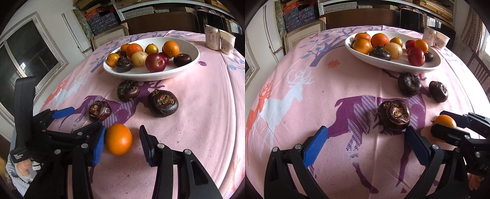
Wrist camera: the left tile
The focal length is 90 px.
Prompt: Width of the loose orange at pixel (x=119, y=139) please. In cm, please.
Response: 3.1 centimeters.

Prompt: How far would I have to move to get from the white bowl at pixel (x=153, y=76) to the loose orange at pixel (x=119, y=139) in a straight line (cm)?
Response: 10.1 centimeters.

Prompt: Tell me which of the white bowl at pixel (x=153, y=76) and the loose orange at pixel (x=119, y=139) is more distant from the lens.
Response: The white bowl.

